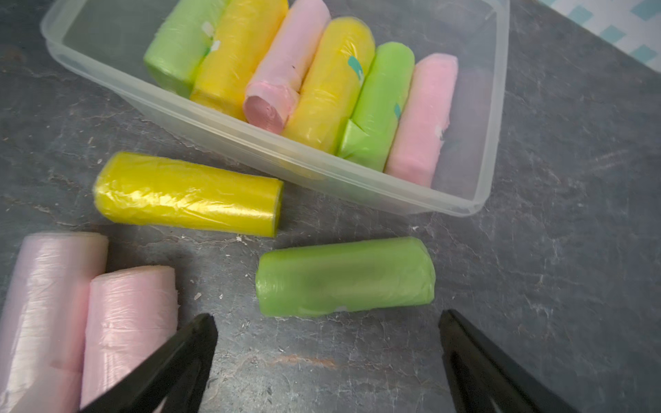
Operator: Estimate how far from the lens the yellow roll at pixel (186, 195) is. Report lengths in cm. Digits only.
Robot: 17.3
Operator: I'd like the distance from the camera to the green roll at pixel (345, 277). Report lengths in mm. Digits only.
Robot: 181
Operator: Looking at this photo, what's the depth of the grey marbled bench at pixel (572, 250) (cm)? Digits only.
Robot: 26.8
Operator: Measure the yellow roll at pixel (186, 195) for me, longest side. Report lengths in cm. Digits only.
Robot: 13.1
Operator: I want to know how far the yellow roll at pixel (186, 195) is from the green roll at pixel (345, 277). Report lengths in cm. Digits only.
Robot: 13.4
